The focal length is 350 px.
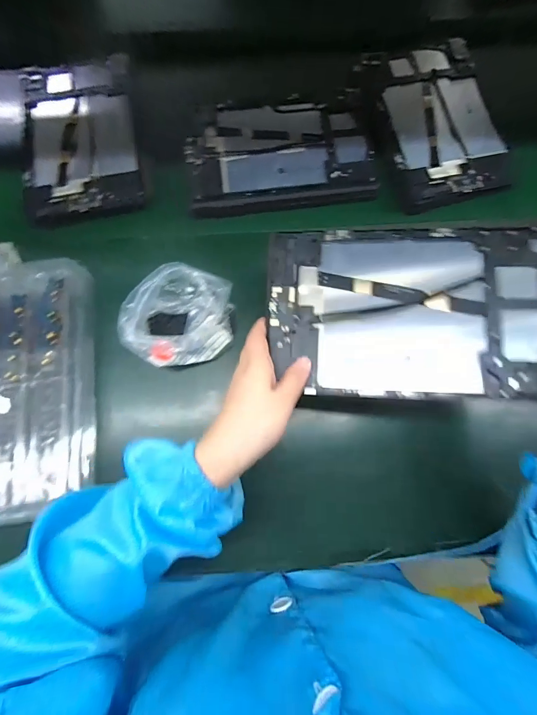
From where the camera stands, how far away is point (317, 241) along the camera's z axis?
325 mm

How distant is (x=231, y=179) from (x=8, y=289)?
29.9 cm

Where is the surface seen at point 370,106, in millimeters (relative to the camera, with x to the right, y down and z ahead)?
(137, -336, 468)

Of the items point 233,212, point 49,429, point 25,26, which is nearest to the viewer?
point 49,429

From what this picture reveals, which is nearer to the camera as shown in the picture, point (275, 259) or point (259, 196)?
point (275, 259)

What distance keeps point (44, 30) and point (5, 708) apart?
109.4cm

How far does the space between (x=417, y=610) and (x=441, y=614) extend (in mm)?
19

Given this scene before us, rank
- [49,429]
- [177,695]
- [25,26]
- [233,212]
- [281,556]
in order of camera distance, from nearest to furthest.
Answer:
[177,695] → [49,429] → [281,556] → [233,212] → [25,26]

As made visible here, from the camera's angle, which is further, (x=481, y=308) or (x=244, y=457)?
(x=481, y=308)

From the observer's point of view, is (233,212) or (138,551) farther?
(233,212)

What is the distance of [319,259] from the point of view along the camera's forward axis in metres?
0.321

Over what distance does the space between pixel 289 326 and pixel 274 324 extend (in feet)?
0.045

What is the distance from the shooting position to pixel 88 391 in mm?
393

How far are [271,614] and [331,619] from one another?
5.1 centimetres

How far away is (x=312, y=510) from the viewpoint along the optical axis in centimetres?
40.3

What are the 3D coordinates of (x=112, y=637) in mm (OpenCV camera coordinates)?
(-111, 199, 248)

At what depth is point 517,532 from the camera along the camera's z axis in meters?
0.301

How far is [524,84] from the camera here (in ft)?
1.991

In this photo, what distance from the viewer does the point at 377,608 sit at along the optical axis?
28.0 centimetres

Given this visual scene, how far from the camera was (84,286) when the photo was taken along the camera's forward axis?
1.365 feet

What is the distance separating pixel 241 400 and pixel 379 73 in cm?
50.6

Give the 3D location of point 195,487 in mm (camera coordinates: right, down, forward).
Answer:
(-49, 89, 238)

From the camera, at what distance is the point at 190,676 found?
0.751ft
